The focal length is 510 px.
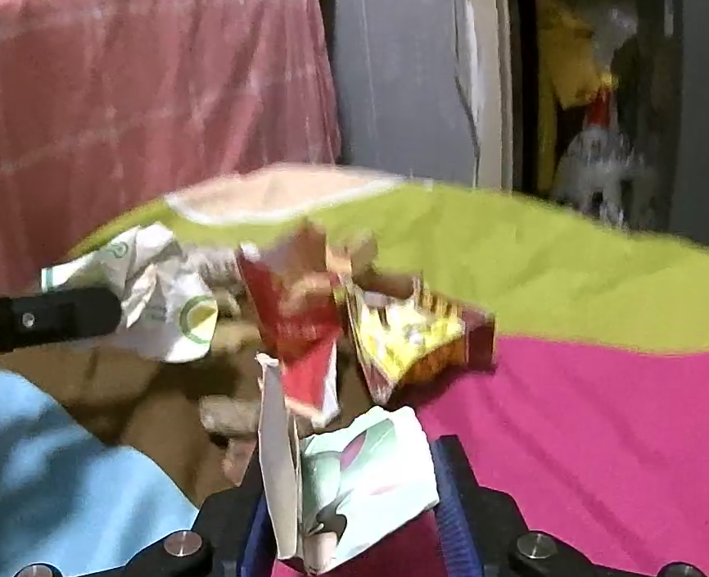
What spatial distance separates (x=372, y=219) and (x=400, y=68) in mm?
452

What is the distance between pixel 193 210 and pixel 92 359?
0.582 ft

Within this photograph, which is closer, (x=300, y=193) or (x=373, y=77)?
(x=300, y=193)

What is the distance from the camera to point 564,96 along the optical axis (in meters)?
1.42

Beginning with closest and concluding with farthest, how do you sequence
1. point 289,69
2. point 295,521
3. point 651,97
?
1. point 295,521
2. point 289,69
3. point 651,97

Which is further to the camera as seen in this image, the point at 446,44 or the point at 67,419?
the point at 446,44

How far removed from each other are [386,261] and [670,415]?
19.0cm

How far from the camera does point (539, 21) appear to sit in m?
1.33

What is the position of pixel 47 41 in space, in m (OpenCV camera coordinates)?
(-0.237, -0.197, 0.305)

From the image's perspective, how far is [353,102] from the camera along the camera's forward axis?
766 millimetres

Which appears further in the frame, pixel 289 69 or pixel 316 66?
pixel 316 66

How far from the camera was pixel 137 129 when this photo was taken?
0.41 meters

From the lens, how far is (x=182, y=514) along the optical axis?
150mm

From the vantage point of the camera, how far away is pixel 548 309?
24.2 centimetres

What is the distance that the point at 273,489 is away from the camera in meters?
0.09

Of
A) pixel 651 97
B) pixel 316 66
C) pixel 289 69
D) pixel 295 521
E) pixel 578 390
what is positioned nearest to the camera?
pixel 295 521

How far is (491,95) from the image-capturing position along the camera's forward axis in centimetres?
68.7

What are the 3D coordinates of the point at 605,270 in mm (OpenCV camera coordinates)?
(144, -12, 264)

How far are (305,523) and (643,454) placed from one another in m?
0.12

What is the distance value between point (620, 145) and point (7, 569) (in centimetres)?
168.7

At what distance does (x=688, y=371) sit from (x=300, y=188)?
31.2 centimetres

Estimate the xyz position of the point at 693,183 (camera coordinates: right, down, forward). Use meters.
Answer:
(0.724, -0.236, 0.884)

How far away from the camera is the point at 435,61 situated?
69.0 cm
